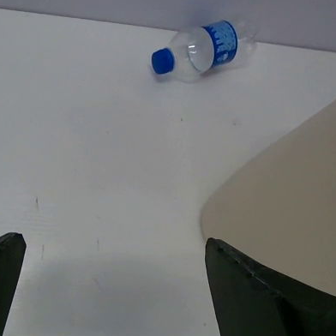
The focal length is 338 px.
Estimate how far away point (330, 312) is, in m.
0.065
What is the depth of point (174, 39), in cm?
44.8
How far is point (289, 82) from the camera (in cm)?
52.6
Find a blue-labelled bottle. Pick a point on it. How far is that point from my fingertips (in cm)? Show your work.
Where the fingertips would meet: pixel (112, 244), depth ≈ 14.9 cm
Blue-labelled bottle: pixel (203, 50), depth ≈ 44.4 cm
Forward = object depth − fingertip depth = 44.4 − 14.9 = 29.5 cm
Right of the fingertips ≈ 10.9 cm
Down from the fingertips ≈ -22.3 cm
Straight-line distance = √(forward² + right² + down²) = √(29.5² + 10.9² + (-22.3)²) = 38.6 cm
